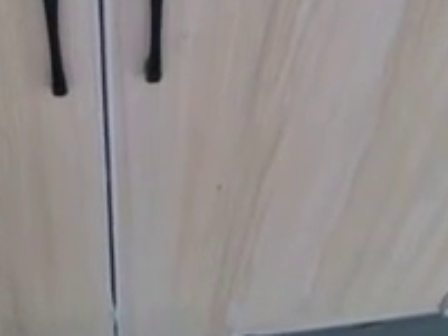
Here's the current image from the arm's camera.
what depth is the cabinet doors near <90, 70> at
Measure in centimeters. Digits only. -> 57.1
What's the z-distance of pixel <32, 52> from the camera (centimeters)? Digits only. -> 53.9
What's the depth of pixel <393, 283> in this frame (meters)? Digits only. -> 1.116
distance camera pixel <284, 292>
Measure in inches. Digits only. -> 41.2
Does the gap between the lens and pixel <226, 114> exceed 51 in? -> no
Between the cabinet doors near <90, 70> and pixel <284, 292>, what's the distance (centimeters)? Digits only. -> 56.6
